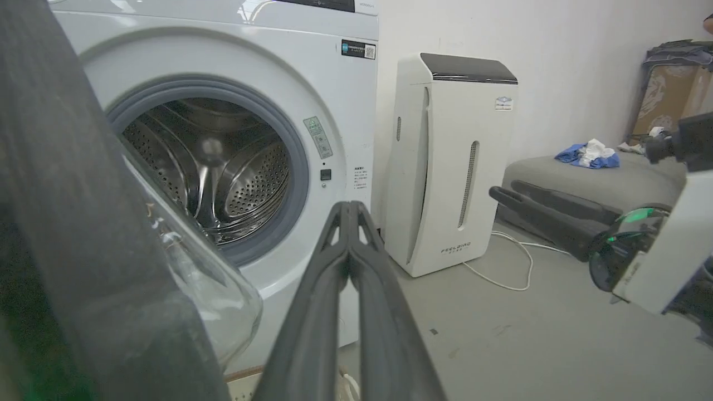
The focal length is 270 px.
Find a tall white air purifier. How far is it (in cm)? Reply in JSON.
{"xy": [446, 167], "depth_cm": 85.6}
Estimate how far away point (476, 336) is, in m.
0.764
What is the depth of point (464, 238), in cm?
102.4
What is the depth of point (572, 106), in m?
1.403
